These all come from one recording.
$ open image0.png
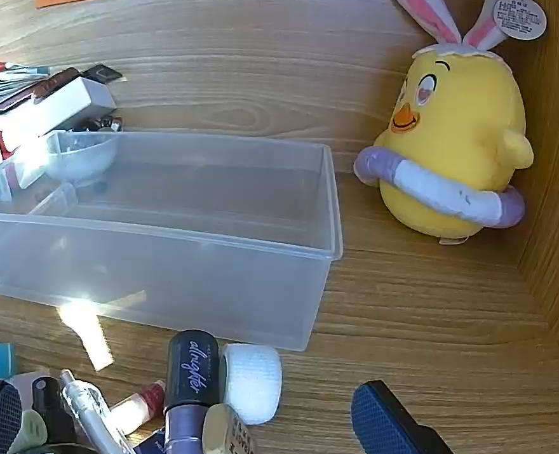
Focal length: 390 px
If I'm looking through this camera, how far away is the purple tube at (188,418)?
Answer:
Around 15.3 cm.
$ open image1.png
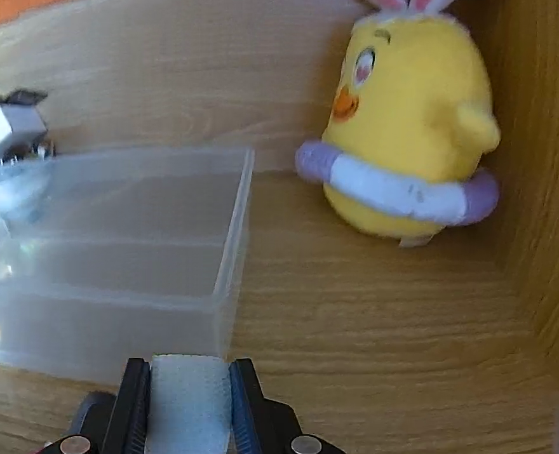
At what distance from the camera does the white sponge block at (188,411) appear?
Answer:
Around 9.9 cm.
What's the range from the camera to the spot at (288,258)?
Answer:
Around 29.0 cm.
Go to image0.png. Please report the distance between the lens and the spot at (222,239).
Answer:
Around 18.7 cm.
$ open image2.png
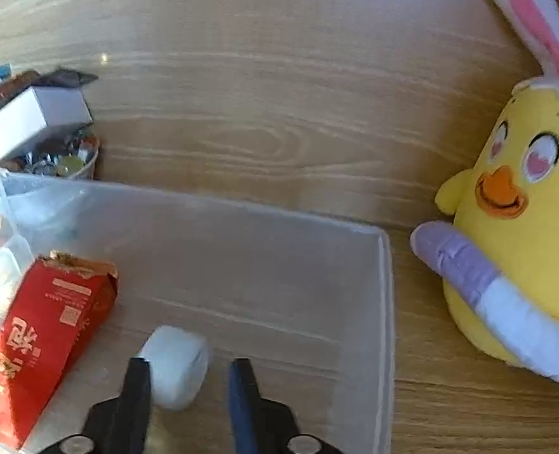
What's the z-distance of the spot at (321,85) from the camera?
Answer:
Around 28.4 cm.
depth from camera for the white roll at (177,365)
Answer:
Around 16.0 cm.
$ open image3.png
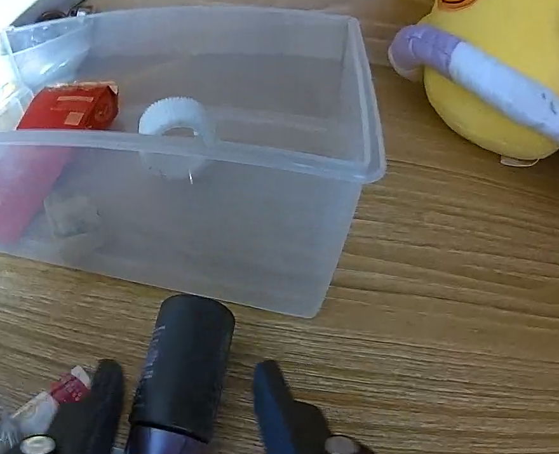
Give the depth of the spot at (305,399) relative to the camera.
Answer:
Around 12.6 cm.
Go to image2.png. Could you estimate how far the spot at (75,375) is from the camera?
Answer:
Around 18.3 cm.
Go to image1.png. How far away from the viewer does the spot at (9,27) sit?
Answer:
Around 31.1 cm.
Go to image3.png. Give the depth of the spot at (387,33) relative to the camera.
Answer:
Around 31.9 cm.
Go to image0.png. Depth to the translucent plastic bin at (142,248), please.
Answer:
Around 19.3 cm.
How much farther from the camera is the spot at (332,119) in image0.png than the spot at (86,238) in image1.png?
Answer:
12.3 cm.
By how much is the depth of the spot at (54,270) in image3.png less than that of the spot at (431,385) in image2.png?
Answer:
5.4 cm.
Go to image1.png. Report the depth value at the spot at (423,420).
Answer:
Around 17.8 cm.
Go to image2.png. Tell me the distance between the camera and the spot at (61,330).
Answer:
Around 18.6 cm.
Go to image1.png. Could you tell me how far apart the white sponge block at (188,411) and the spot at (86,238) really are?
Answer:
Around 25.6 cm.
